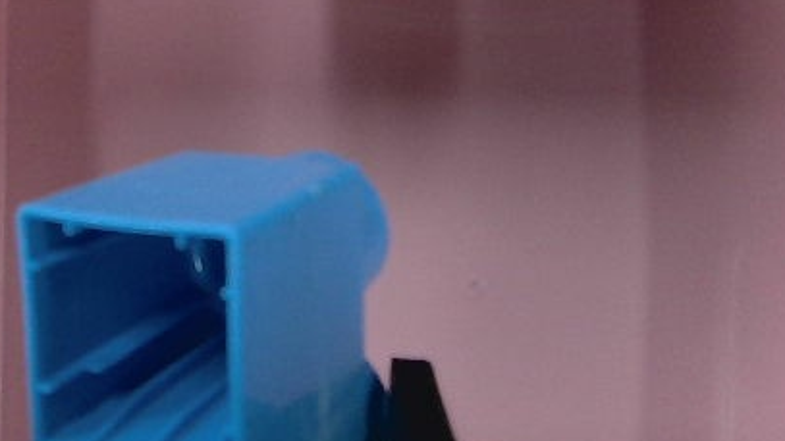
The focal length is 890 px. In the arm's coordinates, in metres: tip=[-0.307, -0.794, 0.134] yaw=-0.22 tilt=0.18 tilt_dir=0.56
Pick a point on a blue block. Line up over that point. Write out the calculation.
Blue block: pixel (199, 345)
Where the gripper would land: (361, 408)
Offset right in the picture ≈ -0.028 m
Offset up in the picture ≈ 0.007 m
Picture right, in the arm's axes = (cos(yaw), sin(yaw)) = (cos(-0.22), sin(-0.22)) = (0.976, -0.218)
Picture up, in the arm's axes = (-sin(yaw), cos(yaw)) = (0.218, 0.976)
Move = offset right × picture right + offset up × picture up = -0.028 × (0.976, -0.218) + 0.007 × (0.218, 0.976) = (-0.026, 0.013) m
Goal = tip + move = (-0.307, -0.794) + (-0.026, 0.013) = (-0.333, -0.781) m
Distance to move = √((-0.026)² + 0.013²) = 0.029 m
Lined up before moving (within 0.02 m)? 0.029 ≥ 0.02, so no
